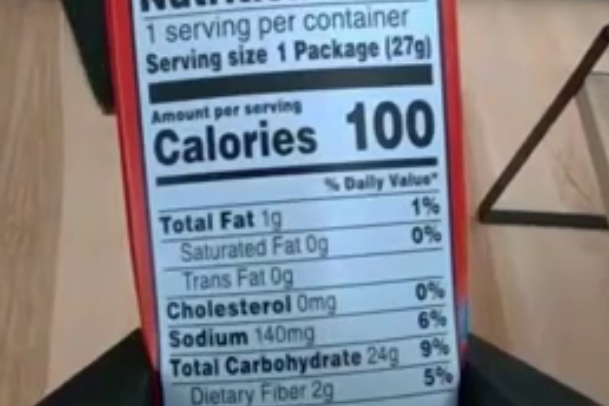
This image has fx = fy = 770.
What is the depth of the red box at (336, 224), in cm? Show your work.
True span ~ 4.1 cm
Edge pixels: (129, 238), (466, 216)
Apparent span = sqrt((466 - 129)**2 + (238 - 216)**2) = 338 px
Depth = focal length * true span / apparent span = 770 * 4.1 / 338 = 9.3 cm
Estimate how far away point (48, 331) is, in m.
0.471
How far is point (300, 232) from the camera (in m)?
0.091
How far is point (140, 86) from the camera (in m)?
0.090
